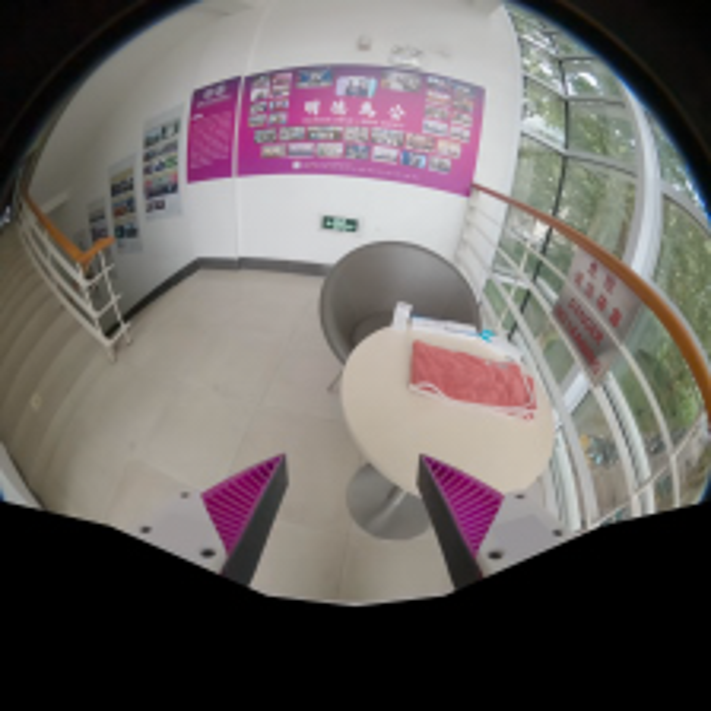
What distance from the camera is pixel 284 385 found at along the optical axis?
65.00 inches

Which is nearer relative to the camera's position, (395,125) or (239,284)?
(395,125)

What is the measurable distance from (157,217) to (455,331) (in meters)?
3.45

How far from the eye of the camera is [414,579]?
2.904ft

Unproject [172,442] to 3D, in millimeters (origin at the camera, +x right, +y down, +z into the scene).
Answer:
(-990, 478, 1206)

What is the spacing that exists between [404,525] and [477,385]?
0.83 m

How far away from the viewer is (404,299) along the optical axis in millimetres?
1436

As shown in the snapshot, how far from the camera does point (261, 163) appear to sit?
2.02 m

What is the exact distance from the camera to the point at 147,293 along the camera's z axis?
3.00 m

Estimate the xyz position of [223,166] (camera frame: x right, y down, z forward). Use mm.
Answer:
(-1291, -1835, 2004)

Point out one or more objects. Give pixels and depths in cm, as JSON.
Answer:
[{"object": "small round white worktop", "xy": [388, 407], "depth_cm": 61.1}, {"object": "pale tiled floor", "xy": [176, 398], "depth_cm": 143.3}, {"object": "towel", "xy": [480, 372], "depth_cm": 69.9}]

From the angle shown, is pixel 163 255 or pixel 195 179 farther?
pixel 163 255

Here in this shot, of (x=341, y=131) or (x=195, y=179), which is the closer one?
(x=341, y=131)

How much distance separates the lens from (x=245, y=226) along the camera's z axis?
247.5 centimetres

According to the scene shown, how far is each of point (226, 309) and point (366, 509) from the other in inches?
75.55

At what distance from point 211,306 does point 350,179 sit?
167.1cm

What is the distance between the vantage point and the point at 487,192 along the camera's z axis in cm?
158.0

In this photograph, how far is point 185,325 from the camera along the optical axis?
6.513ft
